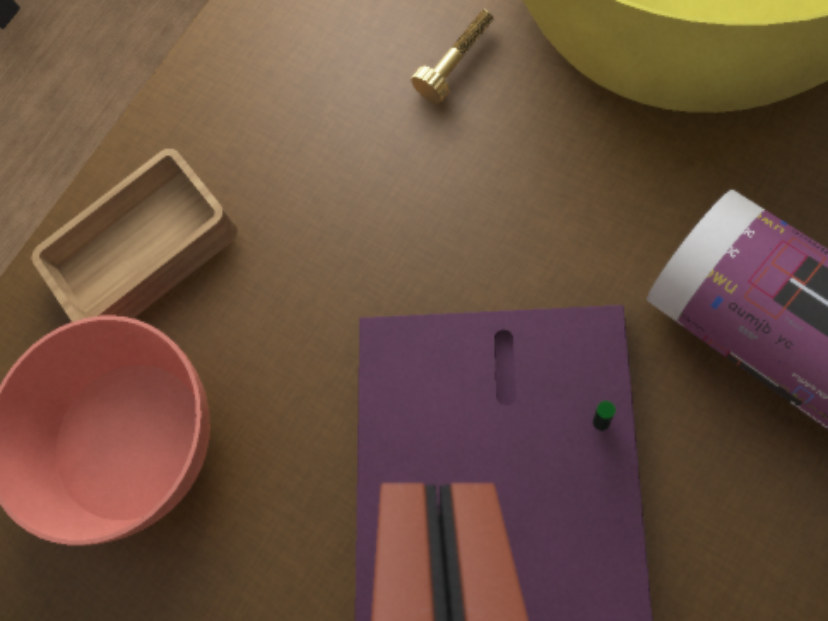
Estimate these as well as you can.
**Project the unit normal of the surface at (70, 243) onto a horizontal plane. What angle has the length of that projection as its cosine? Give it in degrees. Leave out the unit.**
2

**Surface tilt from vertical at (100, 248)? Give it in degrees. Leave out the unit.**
89

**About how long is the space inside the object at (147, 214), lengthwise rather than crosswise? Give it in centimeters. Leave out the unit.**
8

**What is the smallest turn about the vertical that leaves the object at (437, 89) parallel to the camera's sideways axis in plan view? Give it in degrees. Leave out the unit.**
52

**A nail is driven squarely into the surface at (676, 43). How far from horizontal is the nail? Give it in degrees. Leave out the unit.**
2

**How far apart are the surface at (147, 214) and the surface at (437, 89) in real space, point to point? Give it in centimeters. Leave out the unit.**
16

